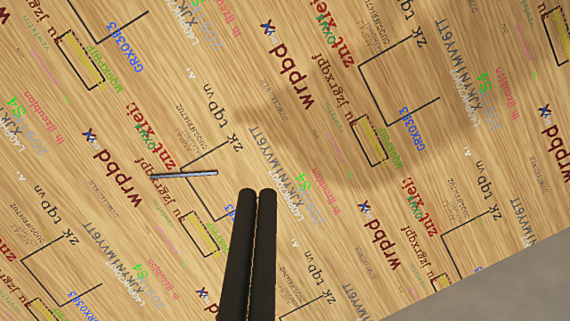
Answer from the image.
How far off is pixel <555, 64> from whoever took this picture?
about 22.1 centimetres
How far off is pixel <153, 267> from pixel <560, 119>?
about 33.9 centimetres
Give me the range from the camera to pixel <208, 10>.
about 20.7 centimetres
Please compute the straight-line distance between pixel <188, 220> and pixel <318, 293>.
about 12.5 centimetres
How far is pixel <188, 220> from me, looking through this camera?
about 23.9 centimetres
How far is pixel <208, 10> from pixel <224, 131>?
about 8.4 centimetres
